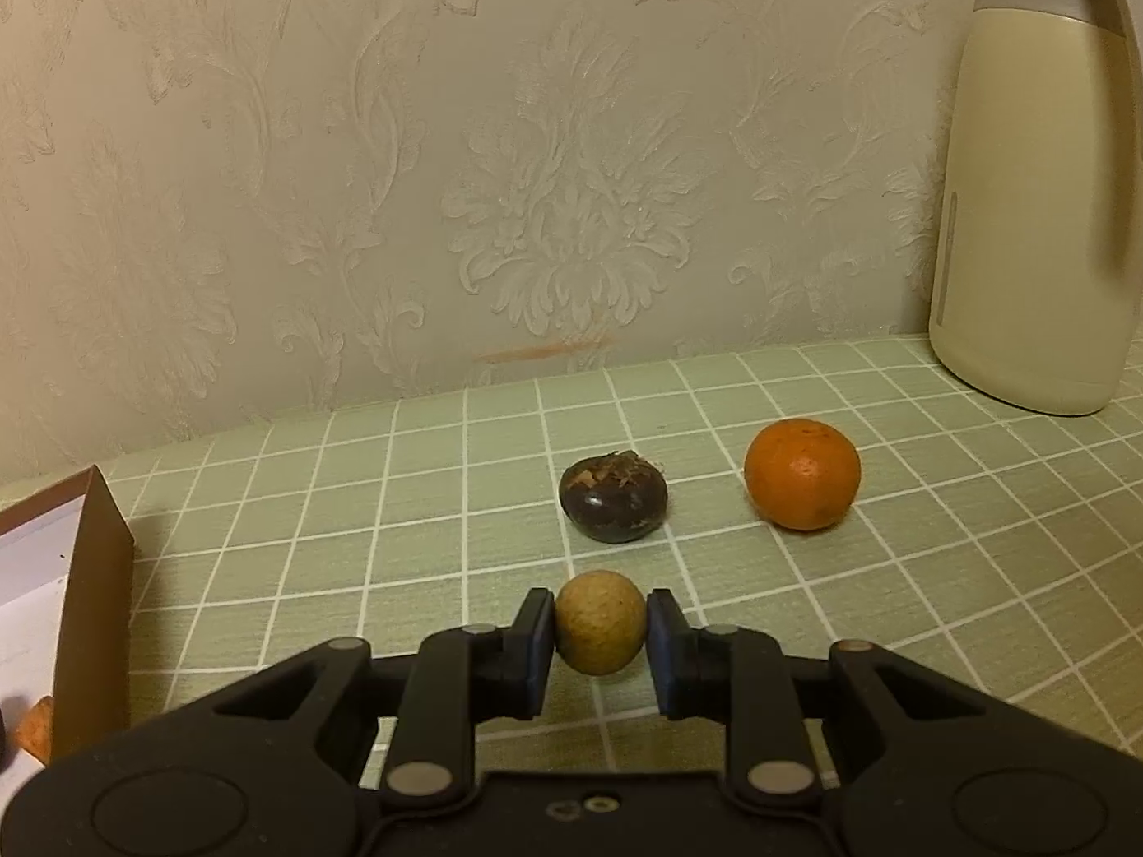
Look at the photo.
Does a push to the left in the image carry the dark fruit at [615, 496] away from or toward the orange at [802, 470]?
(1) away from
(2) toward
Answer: 1
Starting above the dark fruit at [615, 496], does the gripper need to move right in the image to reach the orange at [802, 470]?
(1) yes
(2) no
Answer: 1
